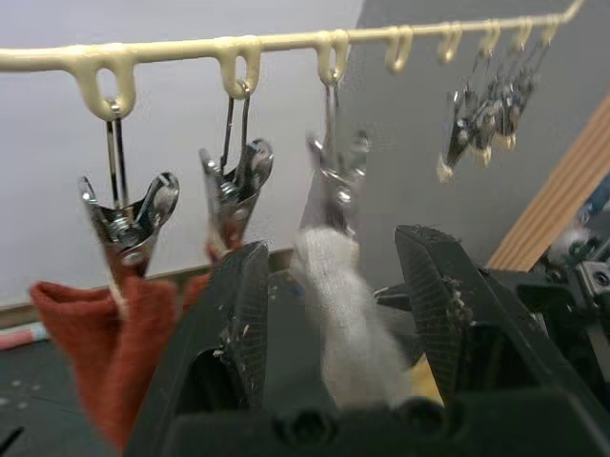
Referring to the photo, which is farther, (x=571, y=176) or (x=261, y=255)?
(x=571, y=176)

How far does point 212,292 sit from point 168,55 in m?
0.078

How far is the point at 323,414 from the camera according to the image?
0.189 ft

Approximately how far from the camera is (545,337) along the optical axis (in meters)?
0.065

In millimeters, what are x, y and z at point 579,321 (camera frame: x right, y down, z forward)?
(92, 32, 128)

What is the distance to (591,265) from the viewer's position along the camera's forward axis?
13.6 cm

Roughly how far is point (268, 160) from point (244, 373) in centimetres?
7.9

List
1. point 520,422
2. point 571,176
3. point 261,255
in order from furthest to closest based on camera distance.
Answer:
point 571,176
point 261,255
point 520,422

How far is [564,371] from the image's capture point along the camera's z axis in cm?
6.2

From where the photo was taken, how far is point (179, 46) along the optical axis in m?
0.114

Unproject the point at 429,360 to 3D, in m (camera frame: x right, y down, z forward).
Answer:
(0.026, 0.030, 0.084)

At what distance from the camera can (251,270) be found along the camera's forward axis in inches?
3.44

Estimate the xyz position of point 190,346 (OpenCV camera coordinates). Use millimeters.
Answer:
(-22, 21, 66)

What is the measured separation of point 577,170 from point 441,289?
44.9 centimetres

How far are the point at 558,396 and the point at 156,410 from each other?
63 mm

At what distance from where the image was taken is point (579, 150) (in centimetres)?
42.2

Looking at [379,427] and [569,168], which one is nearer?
[379,427]

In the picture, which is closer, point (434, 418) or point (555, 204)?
point (434, 418)

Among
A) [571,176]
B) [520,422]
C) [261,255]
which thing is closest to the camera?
[520,422]

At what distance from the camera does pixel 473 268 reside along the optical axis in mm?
77

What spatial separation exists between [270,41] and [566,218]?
0.441m

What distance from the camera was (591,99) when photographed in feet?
1.385

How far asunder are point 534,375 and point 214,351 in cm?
5.5
